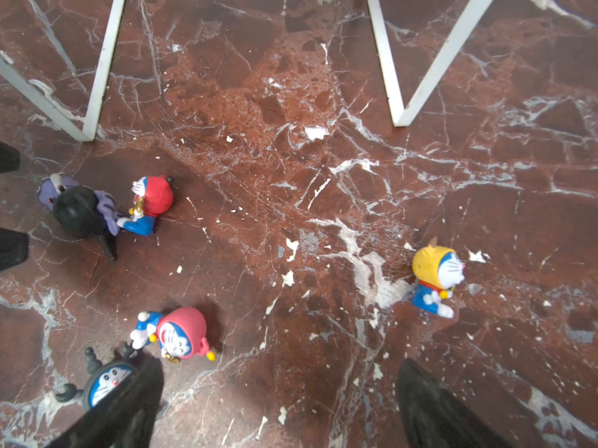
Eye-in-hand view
After a horizontal mirror of the image, is the pink-hooded figurine seen at (179, 333) found to the right or left of the yellow-hooded figurine seen at (435, 271)?
right
To touch the yellow-hooded figurine seen at (435, 271) and then the pink-hooded figurine seen at (179, 333), should the gripper travel to the left or right?
left
